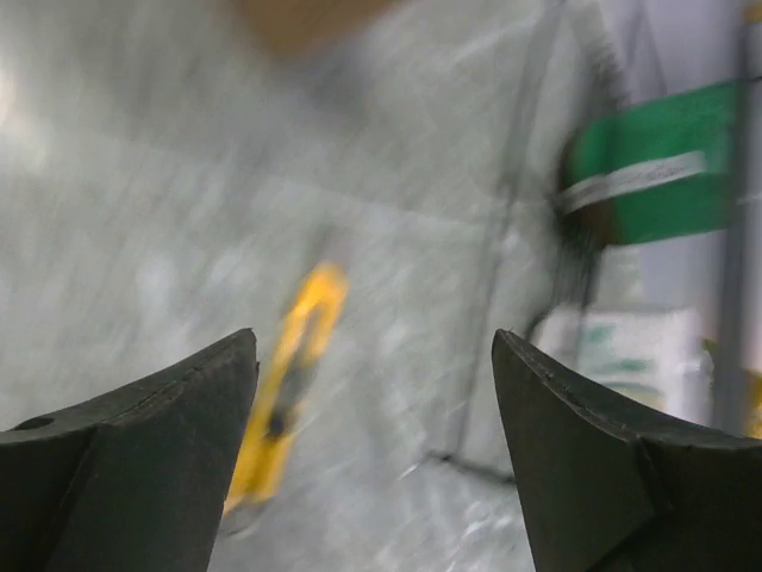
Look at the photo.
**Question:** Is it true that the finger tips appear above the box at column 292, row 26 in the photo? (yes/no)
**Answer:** No

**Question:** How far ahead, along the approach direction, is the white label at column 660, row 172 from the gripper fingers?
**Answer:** 7.9in

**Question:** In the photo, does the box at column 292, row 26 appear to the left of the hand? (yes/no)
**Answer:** Yes

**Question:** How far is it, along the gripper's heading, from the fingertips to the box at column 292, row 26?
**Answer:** 5.8in

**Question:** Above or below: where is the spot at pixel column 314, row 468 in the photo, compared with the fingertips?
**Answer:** Below

